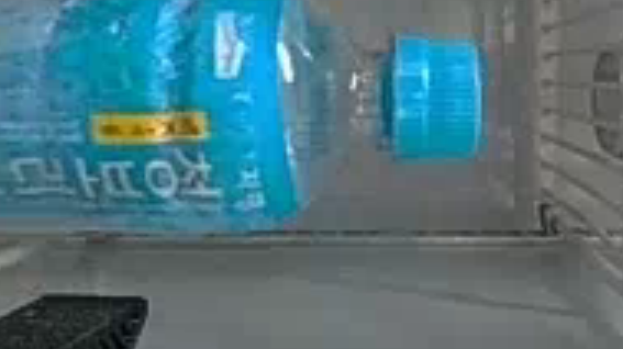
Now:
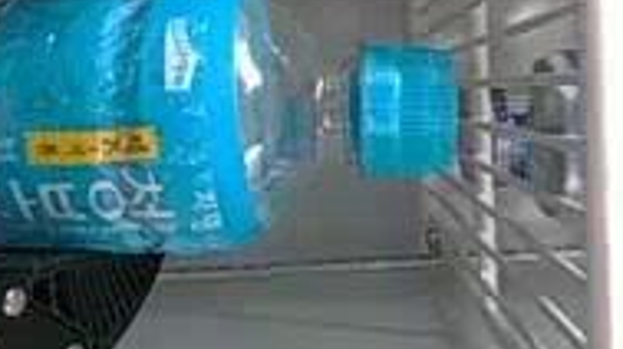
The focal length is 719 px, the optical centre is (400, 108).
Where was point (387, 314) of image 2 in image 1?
[511, 290]
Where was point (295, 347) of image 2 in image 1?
[421, 318]
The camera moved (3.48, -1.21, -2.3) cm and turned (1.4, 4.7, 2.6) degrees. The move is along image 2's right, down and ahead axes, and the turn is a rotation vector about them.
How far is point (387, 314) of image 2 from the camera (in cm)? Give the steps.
Same point in image 1: (511, 290)
Lens distortion: small
With the camera's turn undone = (511, 290) rotated by (-1.4, -4.7, -2.6) degrees = (460, 303)
Disparity in x = 460 - 387 = 73 px
Pixels from centre = 460 - 400 = 60 px
Depth = (focal length * move right - pixels from centre * move ahead) / disparity = (719 * 3.48 - 60 * (-2.3)) / 73 = (2502.12 - (-138)) / 73 = 2640.12 / 73 = 36.2 cm
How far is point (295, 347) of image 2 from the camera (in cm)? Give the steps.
Same point in image 1: (421, 318)
Lens distortion: small
With the camera's turn undone = (421, 318) rotated by (-1.4, -4.7, -2.6) degrees = (372, 337)
Disparity in x = 372 - 295 = 77 px
Pixels from centre = 372 - 400 = -28 px
Depth = (focal length * move right - pixels from centre * move ahead) / disparity = (719 * 3.48 - (-28) * (-2.3)) / 77 = (2502.12 - 64.4) / 77 = 2437.72 / 77 = 31.7 cm
